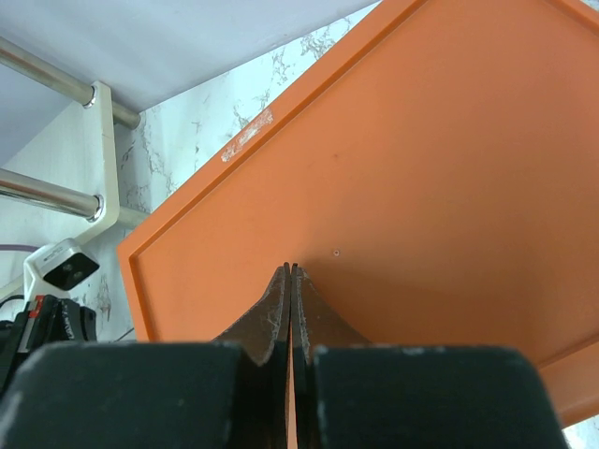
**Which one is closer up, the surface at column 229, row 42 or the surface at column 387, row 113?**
the surface at column 387, row 113

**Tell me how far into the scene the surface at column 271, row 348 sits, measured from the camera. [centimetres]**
approx. 7.3 centimetres

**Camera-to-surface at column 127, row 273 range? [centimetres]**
approx. 20.2 centimetres

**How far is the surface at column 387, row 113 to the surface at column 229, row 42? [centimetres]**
approx. 30.7 centimetres

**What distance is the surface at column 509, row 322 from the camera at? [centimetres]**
approx. 11.3 centimetres

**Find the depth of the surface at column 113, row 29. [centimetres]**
approx. 37.6 centimetres

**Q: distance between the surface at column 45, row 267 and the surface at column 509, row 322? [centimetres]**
approx. 38.3 centimetres

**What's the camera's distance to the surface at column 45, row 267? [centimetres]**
approx. 34.4 centimetres

